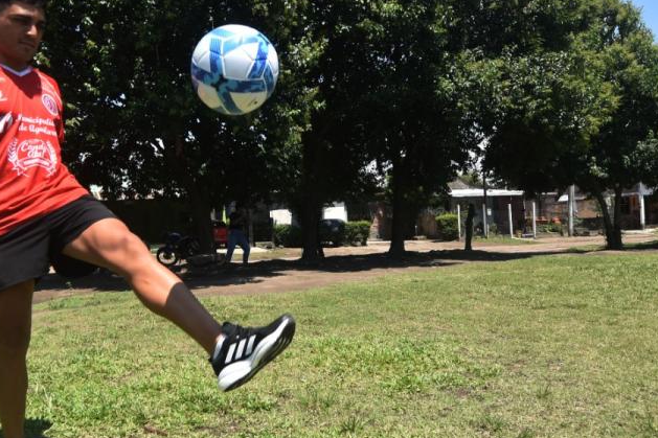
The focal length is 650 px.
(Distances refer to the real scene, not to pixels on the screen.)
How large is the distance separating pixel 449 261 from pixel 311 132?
17.4 ft

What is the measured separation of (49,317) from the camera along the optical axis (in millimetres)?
7702

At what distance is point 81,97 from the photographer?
12.6 meters

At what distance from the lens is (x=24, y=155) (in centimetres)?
255

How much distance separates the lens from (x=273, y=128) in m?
12.9

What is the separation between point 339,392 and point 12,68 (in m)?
2.63

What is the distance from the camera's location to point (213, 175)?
17.7 metres

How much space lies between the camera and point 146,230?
2875cm

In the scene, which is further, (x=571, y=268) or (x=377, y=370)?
(x=571, y=268)

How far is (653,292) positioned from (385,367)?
517 centimetres

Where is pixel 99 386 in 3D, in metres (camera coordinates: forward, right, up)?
(4.12, -1.51, -1.11)

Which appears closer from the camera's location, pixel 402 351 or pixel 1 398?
pixel 1 398

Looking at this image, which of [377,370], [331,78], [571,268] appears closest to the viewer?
[377,370]

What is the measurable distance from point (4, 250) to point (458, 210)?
132ft

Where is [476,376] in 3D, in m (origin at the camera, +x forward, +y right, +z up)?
(4.48, 0.94, -1.03)

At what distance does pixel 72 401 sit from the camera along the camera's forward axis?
12.3 feet

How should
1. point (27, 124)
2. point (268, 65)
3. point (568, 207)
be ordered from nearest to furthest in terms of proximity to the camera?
point (27, 124), point (268, 65), point (568, 207)

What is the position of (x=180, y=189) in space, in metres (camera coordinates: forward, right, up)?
(20.54, -4.83, 0.95)

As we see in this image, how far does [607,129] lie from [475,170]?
15.2 feet

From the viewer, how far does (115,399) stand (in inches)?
149

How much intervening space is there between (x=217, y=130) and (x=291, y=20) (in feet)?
10.6

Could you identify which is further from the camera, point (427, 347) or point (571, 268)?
point (571, 268)

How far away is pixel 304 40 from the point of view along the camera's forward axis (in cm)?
1384
